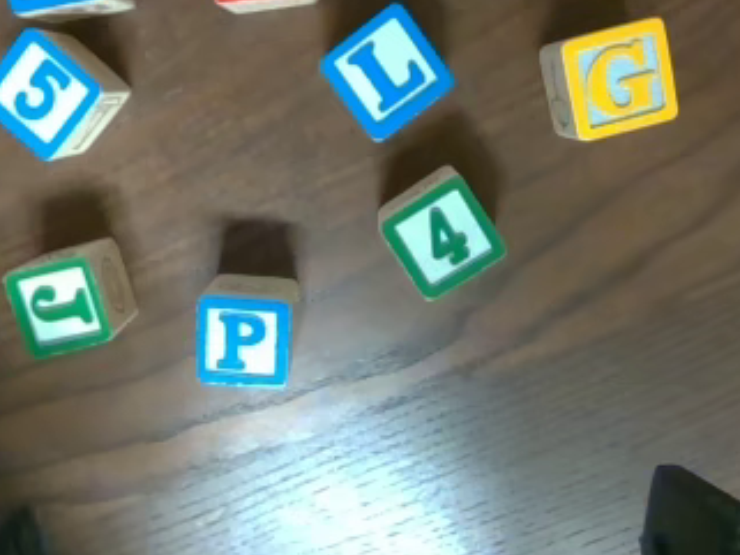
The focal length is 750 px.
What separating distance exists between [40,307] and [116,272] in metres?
0.028

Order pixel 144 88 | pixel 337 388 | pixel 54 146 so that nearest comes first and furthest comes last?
pixel 54 146 < pixel 144 88 < pixel 337 388

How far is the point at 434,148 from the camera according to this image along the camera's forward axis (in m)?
0.257

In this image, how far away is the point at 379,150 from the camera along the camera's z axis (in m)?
0.257

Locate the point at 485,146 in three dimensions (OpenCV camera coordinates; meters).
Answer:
(0.039, -0.045, 0.257)

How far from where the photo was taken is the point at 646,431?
282 mm

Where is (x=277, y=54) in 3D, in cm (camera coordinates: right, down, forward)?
(-3.1, -7.5, 25.0)

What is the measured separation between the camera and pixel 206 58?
0.819 ft

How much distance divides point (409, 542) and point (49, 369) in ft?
0.504

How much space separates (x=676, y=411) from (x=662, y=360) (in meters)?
0.021

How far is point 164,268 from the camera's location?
267 millimetres

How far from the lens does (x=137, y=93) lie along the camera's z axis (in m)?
0.252

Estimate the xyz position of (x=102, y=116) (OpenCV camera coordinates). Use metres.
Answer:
(-0.089, -0.053, 0.242)

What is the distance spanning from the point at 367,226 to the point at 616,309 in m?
0.093

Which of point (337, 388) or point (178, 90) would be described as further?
point (337, 388)

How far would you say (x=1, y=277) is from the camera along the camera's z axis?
0.878 feet

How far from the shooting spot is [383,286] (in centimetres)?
26.9

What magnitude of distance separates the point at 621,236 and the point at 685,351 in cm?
4.9

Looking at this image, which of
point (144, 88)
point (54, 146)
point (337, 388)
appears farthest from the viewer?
point (337, 388)

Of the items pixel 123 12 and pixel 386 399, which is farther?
pixel 386 399

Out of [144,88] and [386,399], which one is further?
[386,399]

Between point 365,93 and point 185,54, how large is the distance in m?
0.069

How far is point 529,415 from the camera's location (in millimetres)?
281
